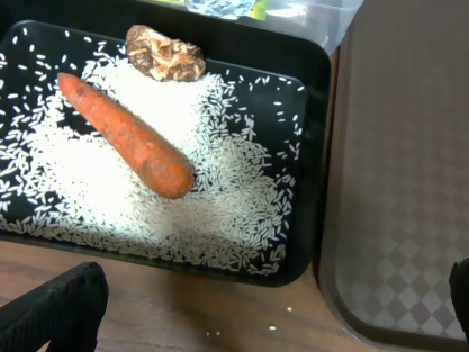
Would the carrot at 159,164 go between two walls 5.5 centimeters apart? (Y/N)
Y
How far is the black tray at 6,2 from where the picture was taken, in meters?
approximately 0.28 meters
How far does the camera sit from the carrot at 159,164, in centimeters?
approximately 24 centimeters
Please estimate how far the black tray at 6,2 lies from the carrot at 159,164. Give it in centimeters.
approximately 19 centimeters
